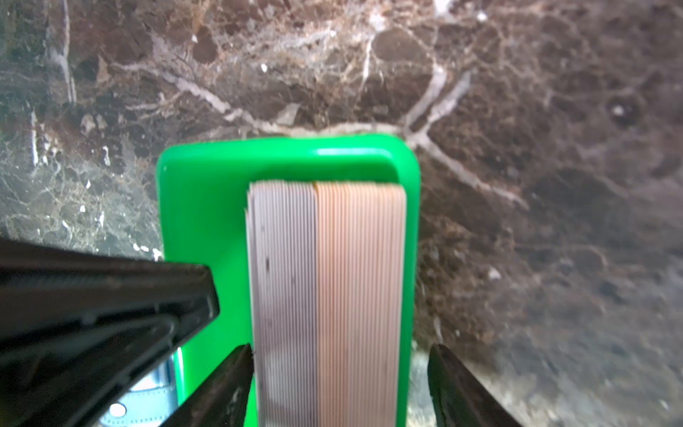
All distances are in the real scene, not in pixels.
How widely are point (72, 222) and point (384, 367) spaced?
253 millimetres

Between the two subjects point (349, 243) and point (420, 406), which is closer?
point (349, 243)

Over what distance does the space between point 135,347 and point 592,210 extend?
0.16 metres

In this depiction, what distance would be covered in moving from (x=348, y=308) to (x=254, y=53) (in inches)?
4.64

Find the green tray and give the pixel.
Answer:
(206,191)

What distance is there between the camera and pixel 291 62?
0.11 m

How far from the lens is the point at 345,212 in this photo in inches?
2.60

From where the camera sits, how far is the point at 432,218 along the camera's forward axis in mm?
99

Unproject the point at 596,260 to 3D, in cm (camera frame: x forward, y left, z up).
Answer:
(8.3, -9.0, -1.2)

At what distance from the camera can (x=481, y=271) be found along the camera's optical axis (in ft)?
0.31

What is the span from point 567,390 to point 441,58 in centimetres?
12.8

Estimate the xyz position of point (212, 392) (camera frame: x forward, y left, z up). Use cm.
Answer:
(6.8, 3.6, -4.5)

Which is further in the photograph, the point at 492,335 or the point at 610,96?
the point at 492,335

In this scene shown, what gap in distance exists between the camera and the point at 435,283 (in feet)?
0.33

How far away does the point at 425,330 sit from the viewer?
106 millimetres

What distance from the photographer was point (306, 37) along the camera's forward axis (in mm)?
106

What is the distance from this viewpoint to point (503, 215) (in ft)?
0.30
